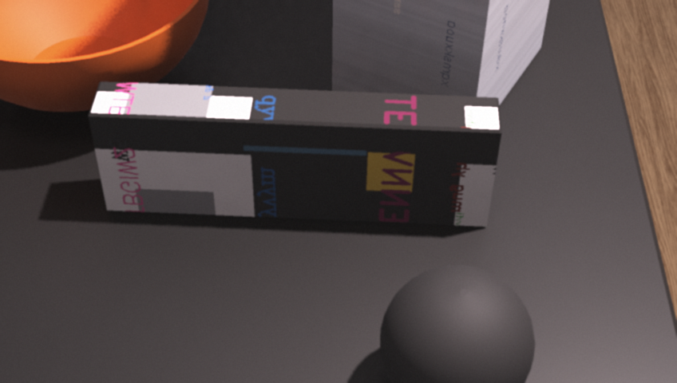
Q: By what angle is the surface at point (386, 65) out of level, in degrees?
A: 90°
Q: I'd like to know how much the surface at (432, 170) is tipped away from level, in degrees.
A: 90°
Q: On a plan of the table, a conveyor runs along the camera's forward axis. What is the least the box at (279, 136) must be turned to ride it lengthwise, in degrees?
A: 88°
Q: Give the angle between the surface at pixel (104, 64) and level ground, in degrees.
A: 88°
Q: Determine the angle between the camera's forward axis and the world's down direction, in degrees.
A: 45°
